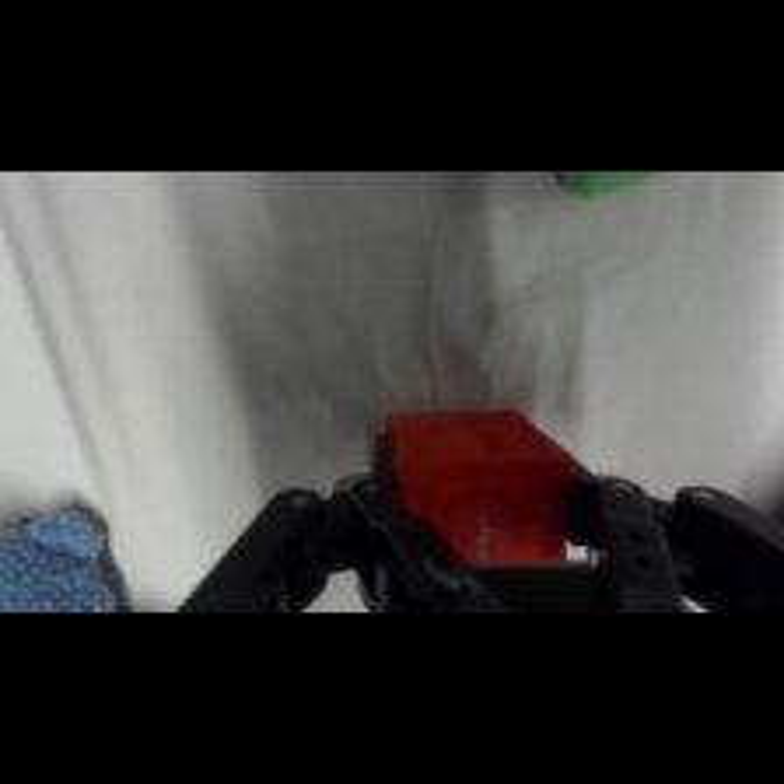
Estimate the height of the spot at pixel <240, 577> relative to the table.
~9.7 cm
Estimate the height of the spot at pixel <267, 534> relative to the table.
~8.3 cm
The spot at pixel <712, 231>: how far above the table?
~0.0 cm
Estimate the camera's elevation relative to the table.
~16.9 cm
